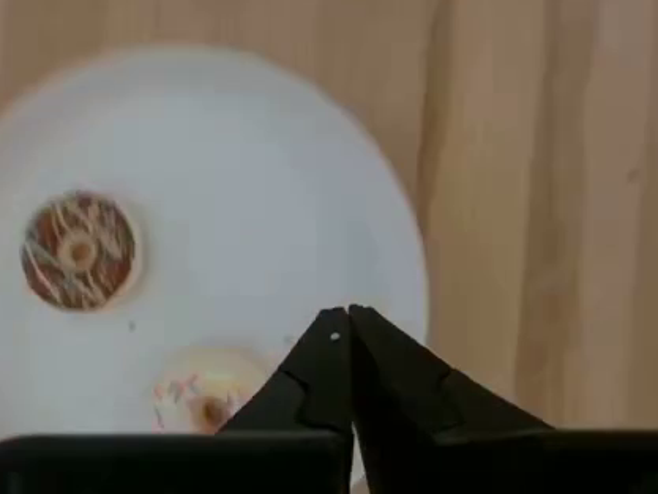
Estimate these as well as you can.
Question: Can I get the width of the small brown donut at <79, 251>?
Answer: Around 4.5 cm.

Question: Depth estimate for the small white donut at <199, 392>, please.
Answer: Around 20.7 cm.

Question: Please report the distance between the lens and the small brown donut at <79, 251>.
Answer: Around 20.0 cm.

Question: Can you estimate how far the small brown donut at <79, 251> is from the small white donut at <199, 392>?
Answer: Around 7.4 cm.

